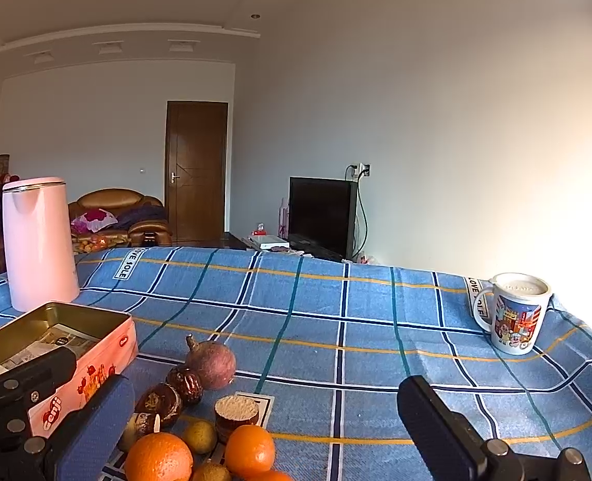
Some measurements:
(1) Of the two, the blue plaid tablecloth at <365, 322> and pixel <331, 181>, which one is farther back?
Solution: pixel <331, 181>
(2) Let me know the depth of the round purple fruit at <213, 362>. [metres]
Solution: 0.26 m
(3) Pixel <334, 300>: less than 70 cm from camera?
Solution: yes
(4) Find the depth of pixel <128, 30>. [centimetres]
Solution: 275 cm
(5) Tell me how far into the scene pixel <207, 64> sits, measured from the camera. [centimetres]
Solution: 411 cm
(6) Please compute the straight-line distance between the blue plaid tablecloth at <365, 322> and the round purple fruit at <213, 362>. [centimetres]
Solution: 25 cm
